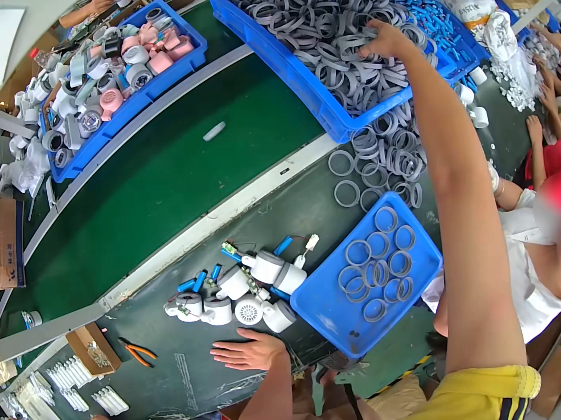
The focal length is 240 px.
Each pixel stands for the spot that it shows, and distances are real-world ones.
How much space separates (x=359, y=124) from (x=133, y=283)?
2.085 ft

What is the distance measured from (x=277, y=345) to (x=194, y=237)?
311mm

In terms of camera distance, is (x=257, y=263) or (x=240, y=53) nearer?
(x=257, y=263)

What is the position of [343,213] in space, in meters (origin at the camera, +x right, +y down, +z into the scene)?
(0.143, 0.008, 0.538)

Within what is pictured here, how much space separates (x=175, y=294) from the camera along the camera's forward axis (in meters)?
0.51

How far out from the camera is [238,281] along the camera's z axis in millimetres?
473

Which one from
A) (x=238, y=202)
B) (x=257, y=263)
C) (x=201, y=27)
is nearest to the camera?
(x=257, y=263)

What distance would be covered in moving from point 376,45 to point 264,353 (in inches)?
26.46

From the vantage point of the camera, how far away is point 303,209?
534mm

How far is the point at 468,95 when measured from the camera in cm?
51.7

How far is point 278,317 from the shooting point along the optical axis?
46.5cm

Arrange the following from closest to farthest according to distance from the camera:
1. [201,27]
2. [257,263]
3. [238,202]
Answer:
[257,263], [238,202], [201,27]

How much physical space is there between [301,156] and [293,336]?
41.7 cm

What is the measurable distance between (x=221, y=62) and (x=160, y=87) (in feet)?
0.57

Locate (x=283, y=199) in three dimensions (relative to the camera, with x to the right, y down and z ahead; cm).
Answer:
(0.6, -2.2, 53.6)

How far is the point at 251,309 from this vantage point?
1.539 feet

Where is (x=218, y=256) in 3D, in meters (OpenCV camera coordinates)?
(-0.138, 0.104, 0.529)

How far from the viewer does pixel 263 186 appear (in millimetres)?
537

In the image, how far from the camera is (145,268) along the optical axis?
52.3cm

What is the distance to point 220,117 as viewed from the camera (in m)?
0.54

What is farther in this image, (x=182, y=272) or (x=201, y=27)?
(x=201, y=27)

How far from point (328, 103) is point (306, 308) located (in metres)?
0.42
